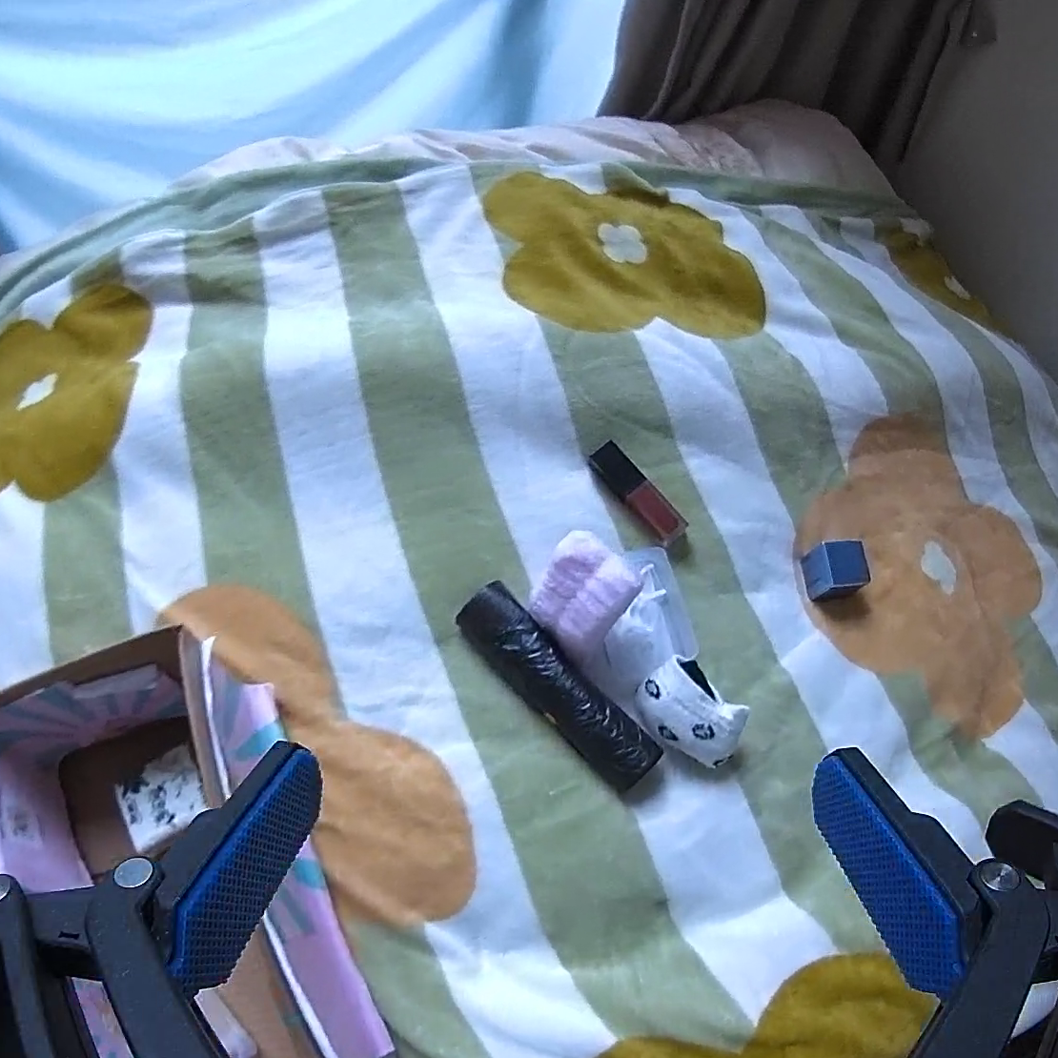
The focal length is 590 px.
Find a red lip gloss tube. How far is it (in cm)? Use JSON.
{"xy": [624, 479], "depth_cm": 40.2}
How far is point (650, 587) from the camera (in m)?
0.385
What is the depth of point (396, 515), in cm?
38.2
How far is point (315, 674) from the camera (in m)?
0.336
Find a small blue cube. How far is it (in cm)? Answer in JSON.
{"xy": [836, 570], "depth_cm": 39.6}
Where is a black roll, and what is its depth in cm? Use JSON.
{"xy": [492, 621], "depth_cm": 35.2}
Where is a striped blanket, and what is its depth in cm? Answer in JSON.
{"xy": [280, 411], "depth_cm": 37.3}
